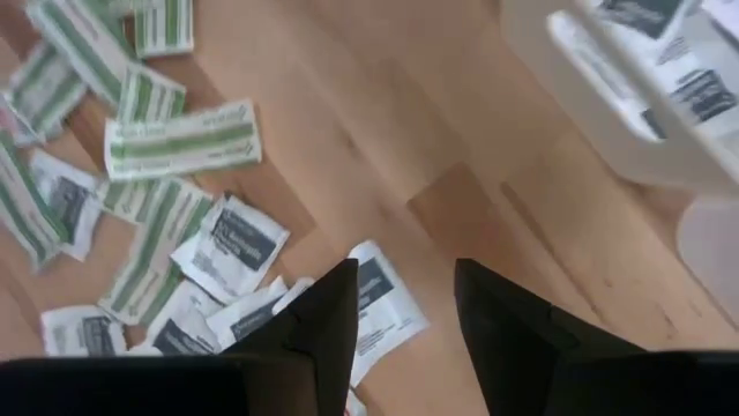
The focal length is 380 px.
- the white bin at [647, 104] L/R: right
- tool tip to the white packet at [375, 303] along axis (centimeters): 7.3
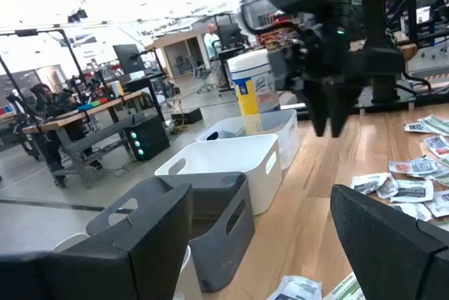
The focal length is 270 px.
- the bins at [224, 180] L/R: left
- tool tip to the bins at [224, 180] along axis (centimeters): 25.8
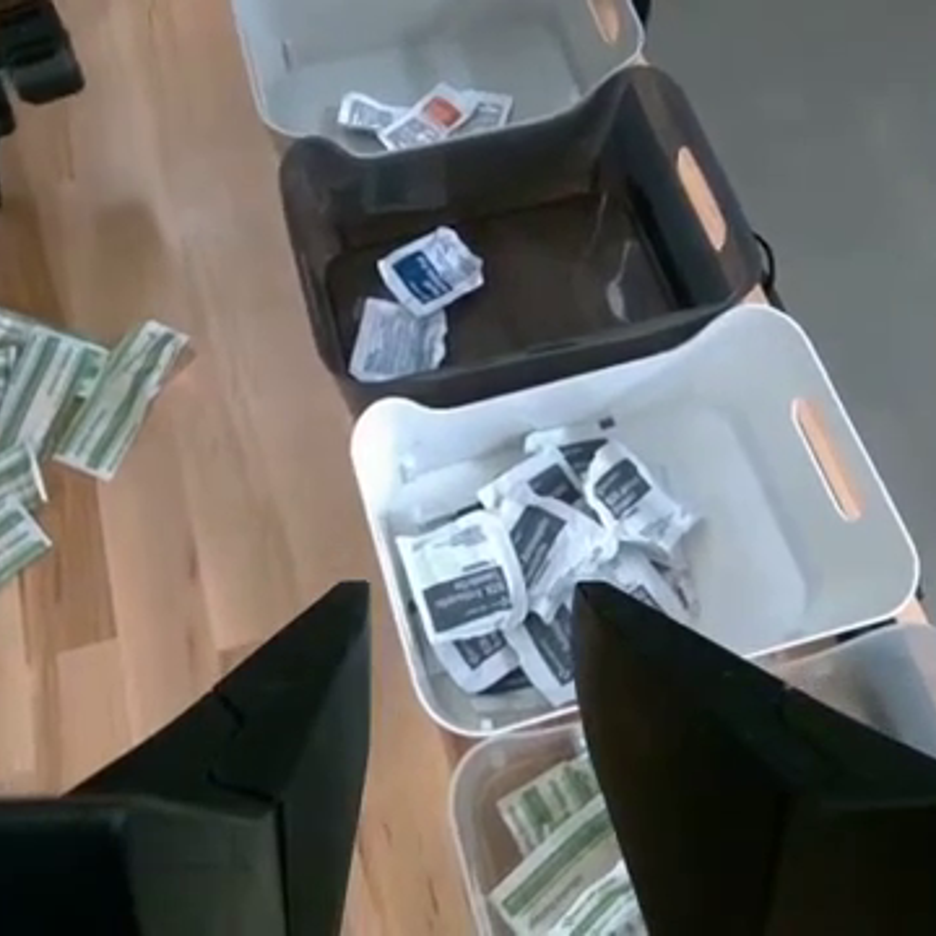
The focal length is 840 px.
- the white bin at [804, 445] L/R: right
- tool tip to the dark bin at [599, 235] along axis (centimeters): 38.1
